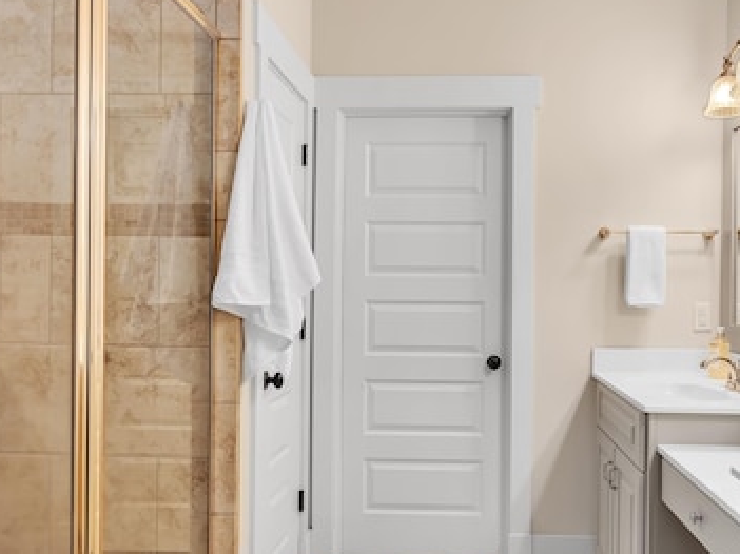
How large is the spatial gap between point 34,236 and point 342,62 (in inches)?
70.8

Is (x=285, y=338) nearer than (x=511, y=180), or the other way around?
(x=285, y=338)

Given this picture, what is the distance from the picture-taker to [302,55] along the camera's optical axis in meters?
2.70

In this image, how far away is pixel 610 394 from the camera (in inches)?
91.8

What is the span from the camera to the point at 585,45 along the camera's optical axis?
265 centimetres

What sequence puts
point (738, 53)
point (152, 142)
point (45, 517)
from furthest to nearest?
point (738, 53), point (152, 142), point (45, 517)

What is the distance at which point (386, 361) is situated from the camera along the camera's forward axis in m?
2.83

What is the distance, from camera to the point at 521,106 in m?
2.67

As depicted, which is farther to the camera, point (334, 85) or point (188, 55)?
point (334, 85)

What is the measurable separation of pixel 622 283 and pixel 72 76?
2.12m

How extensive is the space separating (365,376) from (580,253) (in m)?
1.09

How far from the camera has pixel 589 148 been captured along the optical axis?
264 cm

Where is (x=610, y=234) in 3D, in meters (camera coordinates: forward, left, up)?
(2.61, -1.03, 0.18)

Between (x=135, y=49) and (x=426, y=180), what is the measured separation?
1.43 metres

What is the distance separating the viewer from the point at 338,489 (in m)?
2.81

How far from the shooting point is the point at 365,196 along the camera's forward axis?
285cm

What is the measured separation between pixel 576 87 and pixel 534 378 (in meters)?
1.27

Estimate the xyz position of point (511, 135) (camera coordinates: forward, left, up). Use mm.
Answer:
(2702, -621, 612)

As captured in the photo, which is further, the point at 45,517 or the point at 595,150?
the point at 595,150

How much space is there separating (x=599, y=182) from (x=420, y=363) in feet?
3.66

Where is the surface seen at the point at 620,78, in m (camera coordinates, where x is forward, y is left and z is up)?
(2.62, -1.08, 0.85)

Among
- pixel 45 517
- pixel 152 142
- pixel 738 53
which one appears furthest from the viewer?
pixel 738 53

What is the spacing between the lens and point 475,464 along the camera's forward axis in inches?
110
